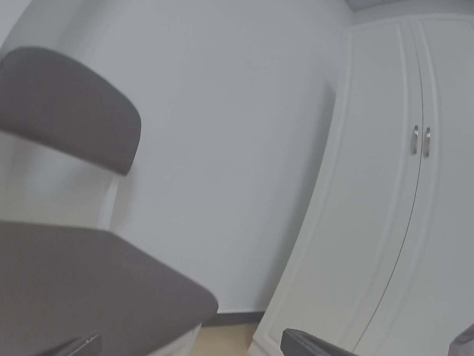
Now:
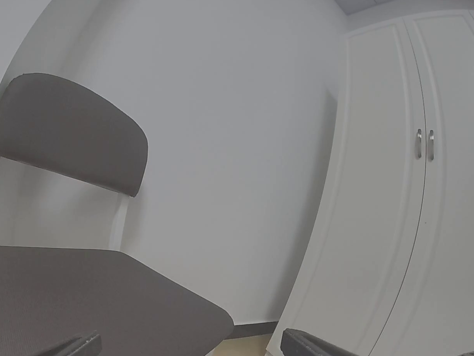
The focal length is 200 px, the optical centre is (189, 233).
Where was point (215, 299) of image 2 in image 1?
[204, 285]
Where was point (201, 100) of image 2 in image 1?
[199, 84]
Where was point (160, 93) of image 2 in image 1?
[157, 75]
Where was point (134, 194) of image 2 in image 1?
[125, 173]
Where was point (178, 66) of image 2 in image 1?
[177, 49]
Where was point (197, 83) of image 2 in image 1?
[196, 66]
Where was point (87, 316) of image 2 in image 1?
[68, 286]
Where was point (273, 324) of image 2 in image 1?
[260, 314]
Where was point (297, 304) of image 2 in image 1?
[285, 294]
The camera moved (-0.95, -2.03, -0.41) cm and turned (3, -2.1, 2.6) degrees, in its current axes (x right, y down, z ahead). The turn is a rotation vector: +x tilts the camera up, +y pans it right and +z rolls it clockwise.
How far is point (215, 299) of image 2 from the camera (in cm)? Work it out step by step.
Same point in image 1: (204, 285)
Lens distortion: small
With the camera's turn undone = (204, 285) rotated by (-3, 2.1, -2.6) degrees = (214, 296)
Shift in y = 296 - 299 = -3 px, too small to triangulate
Estimated depth: about 89.8 cm
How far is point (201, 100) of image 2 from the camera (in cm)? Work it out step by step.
Same point in image 1: (199, 84)
Lens distortion: too large to triangulate
Estimated depth: about 66.4 cm
